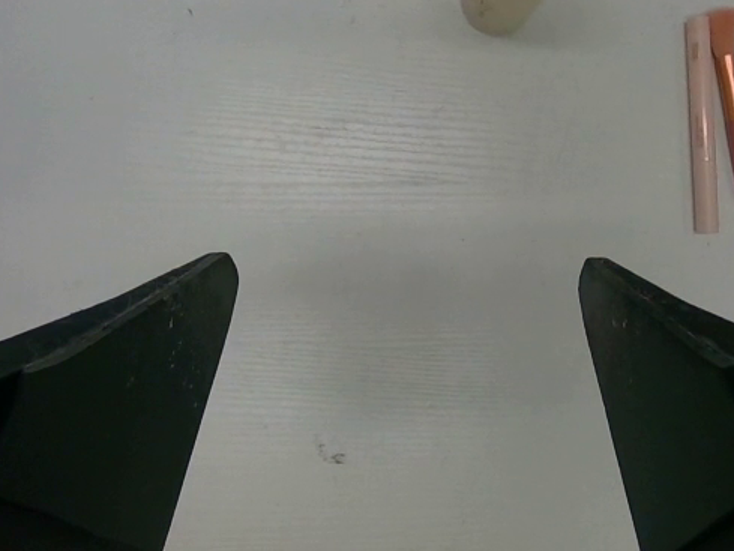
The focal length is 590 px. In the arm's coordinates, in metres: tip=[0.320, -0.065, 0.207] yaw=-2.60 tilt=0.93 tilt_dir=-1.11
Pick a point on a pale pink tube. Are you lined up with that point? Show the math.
Pale pink tube: at (700, 62)
Spot straight below the gripper: (383, 243)
Error right in the picture ≈ 0.186 m
Error up in the picture ≈ 0.109 m
Picture right, in the arm's axes = (cos(yaw), sin(yaw)) = (cos(-2.60), sin(-2.60)) = (-0.857, -0.516)
Picture up, in the arm's axes = (-sin(yaw), cos(yaw)) = (0.516, -0.857)
Move = error right × picture right + error up × picture up = 0.186 × (-0.857, -0.516) + 0.109 × (0.516, -0.857) = (-0.103, -0.189) m
Target = tip + move = (0.320, -0.065) + (-0.103, -0.189) = (0.217, -0.254) m
Distance to move = √((-0.103)² + (-0.189)²) = 0.215 m
Lined up (within 0.02 m)? 0.215 ≥ 0.02, so no
